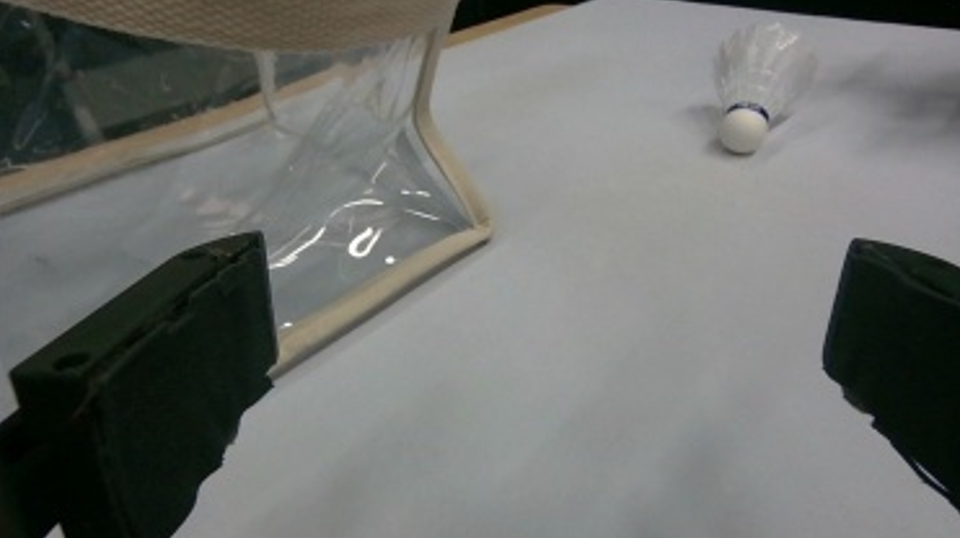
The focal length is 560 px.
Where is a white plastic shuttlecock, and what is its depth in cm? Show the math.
Position in the image: (764, 63)
Edges: (717, 53), (785, 109)
Apparent size = √((785 - 717)² + (109 - 53)²) = 88 px
Physical size ≈ 5.6 cm
Distance = focal length · physical size / apparent size = 560 · 5.6 / 88 = 35.6 cm
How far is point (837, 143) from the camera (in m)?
0.336
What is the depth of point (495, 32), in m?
0.583
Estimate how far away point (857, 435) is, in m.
0.174
